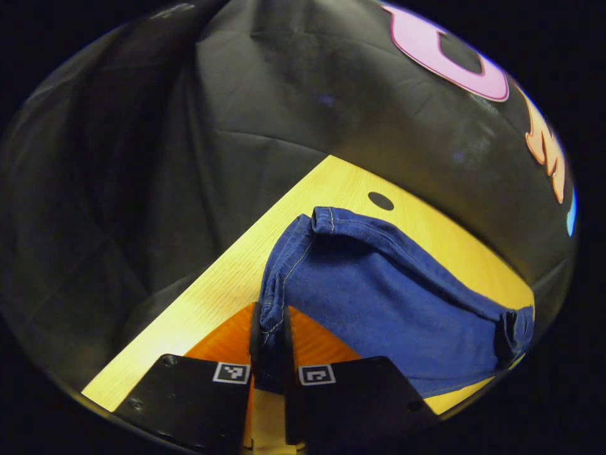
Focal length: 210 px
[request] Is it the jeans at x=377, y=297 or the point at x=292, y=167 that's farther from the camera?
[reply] I'd go with the point at x=292, y=167.
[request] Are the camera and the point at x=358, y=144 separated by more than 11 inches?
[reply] yes
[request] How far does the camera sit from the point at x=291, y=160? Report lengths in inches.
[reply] Close to 18.2 inches.
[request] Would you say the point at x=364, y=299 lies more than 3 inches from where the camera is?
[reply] yes
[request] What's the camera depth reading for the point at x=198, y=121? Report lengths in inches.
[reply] Somewhere near 15.8 inches.
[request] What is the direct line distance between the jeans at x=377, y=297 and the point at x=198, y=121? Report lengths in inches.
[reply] Close to 21.9 inches.
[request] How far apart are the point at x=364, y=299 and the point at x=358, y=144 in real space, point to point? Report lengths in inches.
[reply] Somewhere around 14.6 inches.
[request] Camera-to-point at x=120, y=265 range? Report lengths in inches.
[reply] 14.1 inches, roughly.
